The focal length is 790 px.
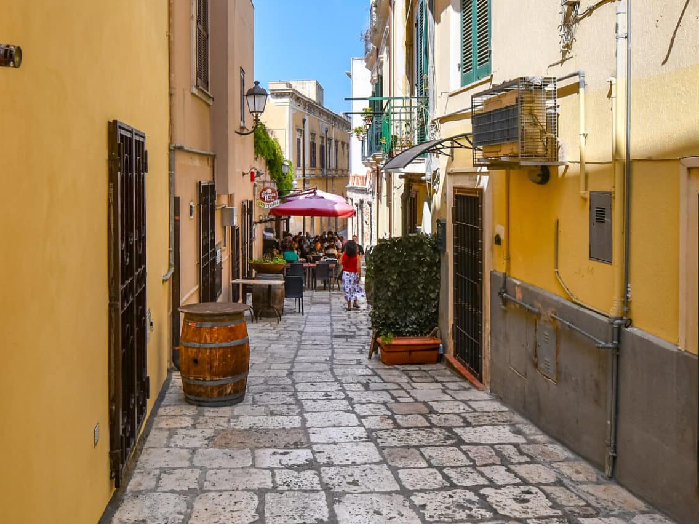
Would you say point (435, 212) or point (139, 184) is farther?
point (435, 212)

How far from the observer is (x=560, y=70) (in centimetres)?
699

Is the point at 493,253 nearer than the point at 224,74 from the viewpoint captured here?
Yes

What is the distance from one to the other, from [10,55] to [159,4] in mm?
6053

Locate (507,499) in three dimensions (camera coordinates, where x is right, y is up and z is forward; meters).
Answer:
(1.11, -1.66, 5.64)

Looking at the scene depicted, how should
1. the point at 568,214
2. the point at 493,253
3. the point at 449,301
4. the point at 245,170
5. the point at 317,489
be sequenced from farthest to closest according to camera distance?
1. the point at 245,170
2. the point at 449,301
3. the point at 493,253
4. the point at 568,214
5. the point at 317,489

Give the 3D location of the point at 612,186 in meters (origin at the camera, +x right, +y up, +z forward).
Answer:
(2.04, 0.58, 6.00)

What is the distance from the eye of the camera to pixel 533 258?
7891mm

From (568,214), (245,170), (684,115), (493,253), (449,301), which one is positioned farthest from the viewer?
(245,170)

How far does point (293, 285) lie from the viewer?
661 inches

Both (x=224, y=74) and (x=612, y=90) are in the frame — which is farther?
(x=224, y=74)

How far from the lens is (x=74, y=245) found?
4442 mm

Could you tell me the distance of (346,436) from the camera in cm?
717

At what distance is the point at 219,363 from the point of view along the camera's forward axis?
7985mm

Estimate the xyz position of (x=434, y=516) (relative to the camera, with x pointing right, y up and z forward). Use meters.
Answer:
(0.56, -1.65, 5.30)

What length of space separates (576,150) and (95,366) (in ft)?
13.8

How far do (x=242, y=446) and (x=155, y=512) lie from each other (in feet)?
4.93

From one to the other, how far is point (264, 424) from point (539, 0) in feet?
15.8

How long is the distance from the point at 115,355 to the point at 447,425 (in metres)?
3.35

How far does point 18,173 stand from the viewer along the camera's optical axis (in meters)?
3.30

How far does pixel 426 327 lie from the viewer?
11.7 metres

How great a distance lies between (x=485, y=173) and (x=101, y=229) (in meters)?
5.34

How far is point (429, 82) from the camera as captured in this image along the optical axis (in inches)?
497
